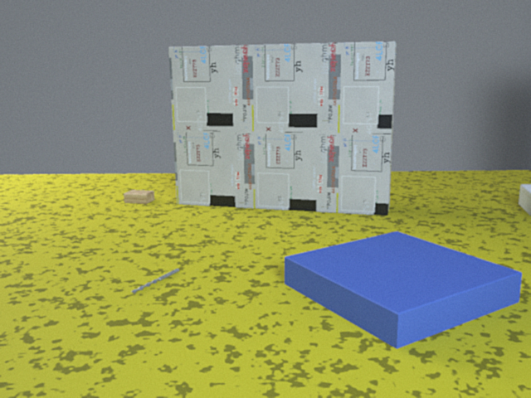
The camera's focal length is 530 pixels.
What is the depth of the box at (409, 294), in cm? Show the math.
True size ≈ 14.7 cm
Edges: (291, 255), (479, 317)
Size in the image = sqrt((479 - 291)^2 + (317 - 255)^2) = 198 px
Distance from the camera = focal length * true size / size in the image = 530 * 14.7 / 198 = 39.3 cm
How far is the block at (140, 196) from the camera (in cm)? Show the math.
True size ≈ 4.0 cm
Edges: (124, 196), (153, 196)
Size in the image = 153 - 124 = 29 px
Distance from the camera = focal length * true size / size in the image = 530 * 4.0 / 29 = 73.1 cm
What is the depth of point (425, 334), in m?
0.349
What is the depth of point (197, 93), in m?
0.671
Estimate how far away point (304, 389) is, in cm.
29.6
